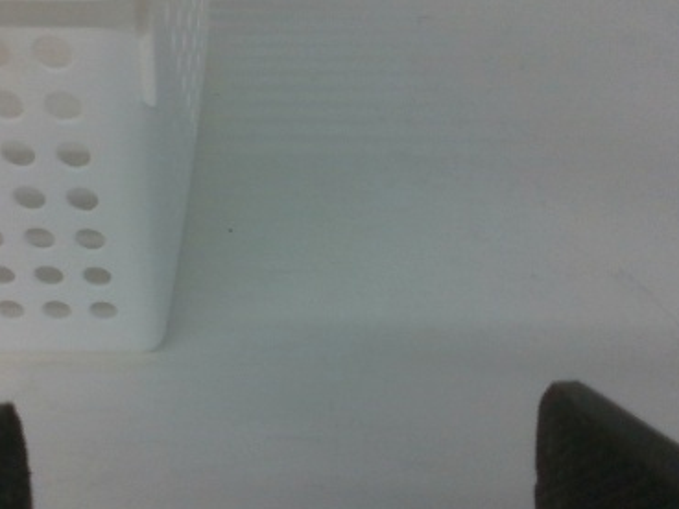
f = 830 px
### Which is closer: the spot at column 633, row 452, the spot at column 644, row 177?
the spot at column 633, row 452

### what's the real distance the spot at column 639, row 48 to the spot at column 340, row 332
29.4 cm

### What's the length of the vector from the spot at column 633, row 452 to the spot at column 26, row 371?
23.8 cm

